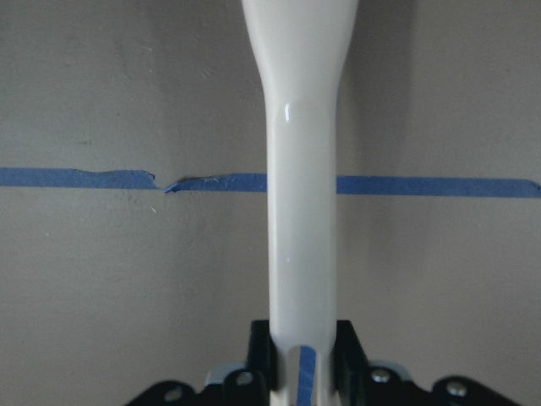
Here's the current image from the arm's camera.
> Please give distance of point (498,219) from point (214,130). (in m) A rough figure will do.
Around 0.15 m.
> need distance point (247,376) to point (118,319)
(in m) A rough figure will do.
Around 0.15 m.
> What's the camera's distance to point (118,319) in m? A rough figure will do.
Around 0.23 m.
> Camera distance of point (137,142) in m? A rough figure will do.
Around 0.19 m.
